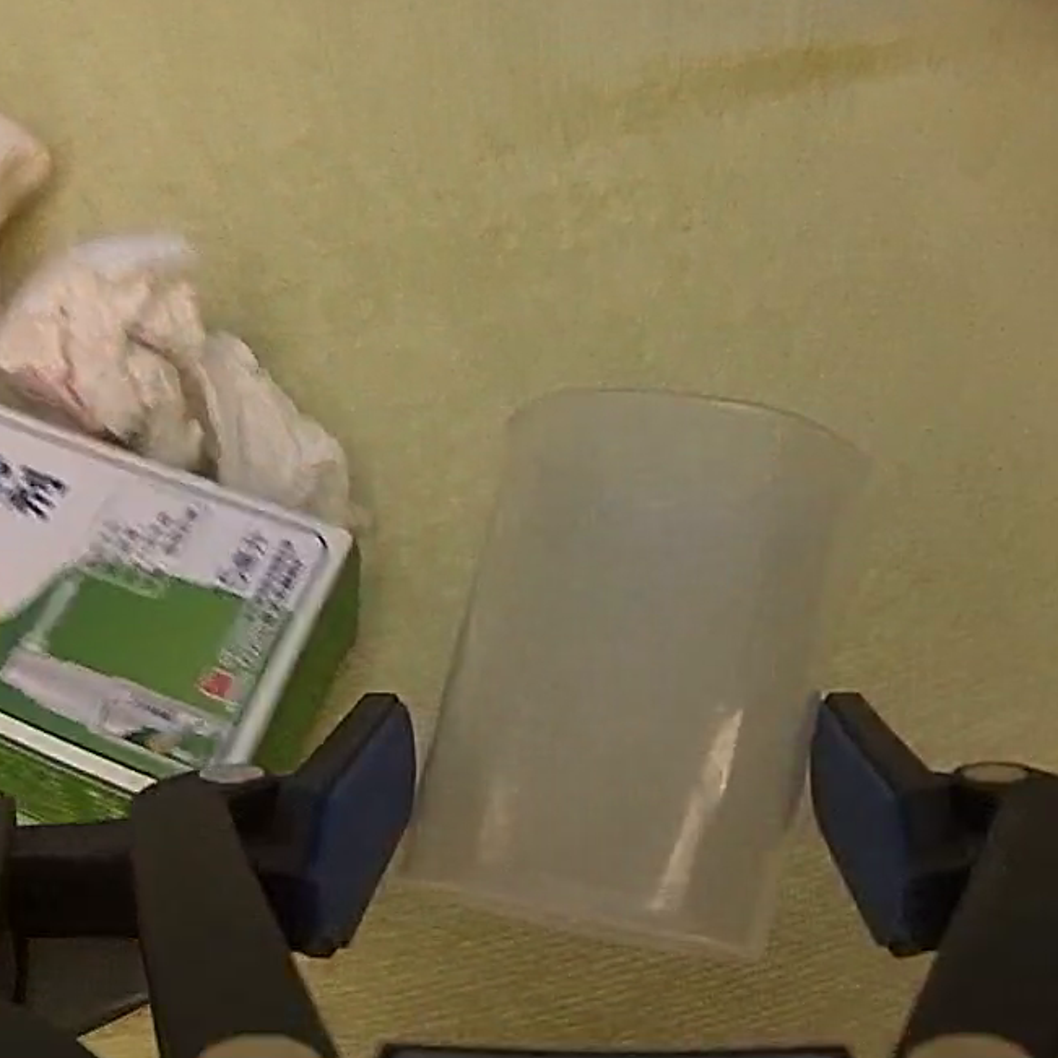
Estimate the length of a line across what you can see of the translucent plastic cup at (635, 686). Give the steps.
True size ≈ 6.7 cm
Endpoints: (579, 933), (702, 397)
Size in the image = √((702 − 579)² + (933 − 397)²) = 550 px
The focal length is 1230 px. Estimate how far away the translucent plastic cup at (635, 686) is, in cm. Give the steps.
Distance from the camera = focal length × true size ÷ size in the image = 1230 × 6.7 ÷ 550 = 15.0 cm
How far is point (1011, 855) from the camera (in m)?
0.088
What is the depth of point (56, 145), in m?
0.265
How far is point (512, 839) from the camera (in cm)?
13.3
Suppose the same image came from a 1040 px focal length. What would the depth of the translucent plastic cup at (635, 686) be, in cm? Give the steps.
Distance from the camera = focal length × true size ÷ size in the image = 1040 × 6.7 ÷ 550 = 12.7 cm
